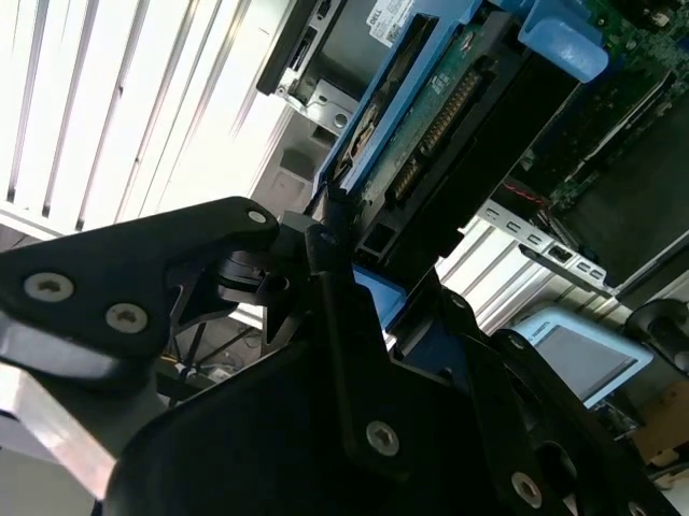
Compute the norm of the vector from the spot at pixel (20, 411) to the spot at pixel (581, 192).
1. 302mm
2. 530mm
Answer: 2. 530mm
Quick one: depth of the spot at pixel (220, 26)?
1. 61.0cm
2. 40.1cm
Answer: 2. 40.1cm
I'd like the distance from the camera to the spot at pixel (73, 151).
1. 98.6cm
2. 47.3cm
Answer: 2. 47.3cm
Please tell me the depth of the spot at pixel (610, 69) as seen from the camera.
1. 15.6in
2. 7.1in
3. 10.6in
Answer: 1. 15.6in
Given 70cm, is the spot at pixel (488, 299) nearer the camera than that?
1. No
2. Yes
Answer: 2. Yes
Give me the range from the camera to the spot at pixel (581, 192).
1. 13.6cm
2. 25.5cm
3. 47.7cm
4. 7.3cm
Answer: 3. 47.7cm
